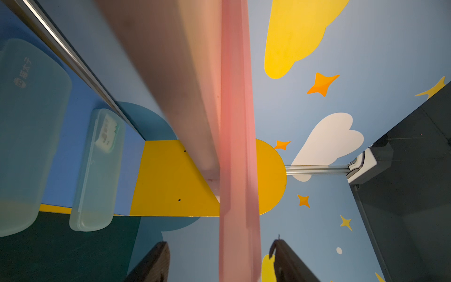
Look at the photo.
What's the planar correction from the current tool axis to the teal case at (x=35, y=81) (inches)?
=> To line the gripper up with the teal case at (x=35, y=81) in its own frame, it should move 9.3 in to the left and 2.9 in up.
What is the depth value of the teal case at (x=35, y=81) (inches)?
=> The distance from the camera to the teal case at (x=35, y=81) comes out to 7.8 in.
